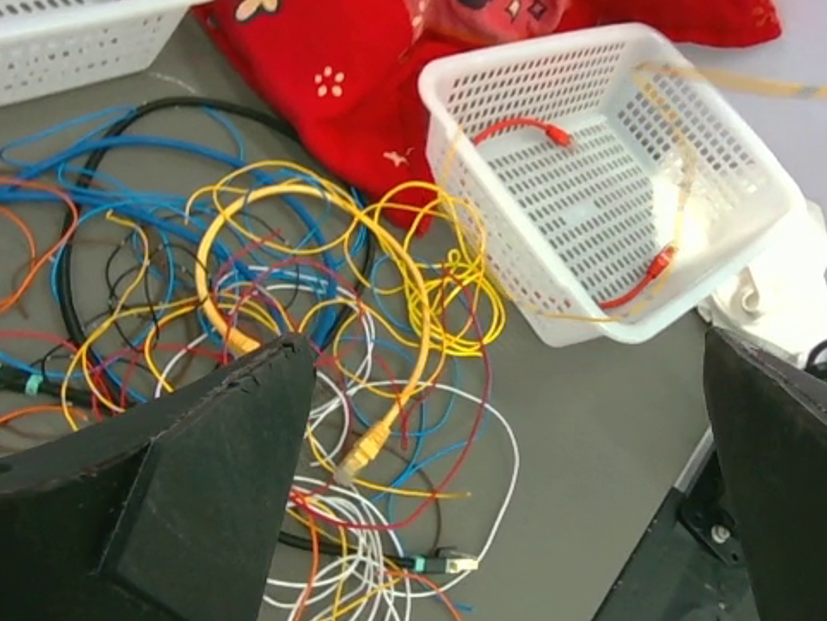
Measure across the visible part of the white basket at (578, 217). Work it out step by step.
True size ≈ 26.6 cm
Opposite edges: (500, 46), (698, 299)
Size in the image = √((698 - 500)² + (299 - 46)²) = 321 px
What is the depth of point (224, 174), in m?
0.497
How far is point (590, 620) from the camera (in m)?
0.447
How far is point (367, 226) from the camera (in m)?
0.524
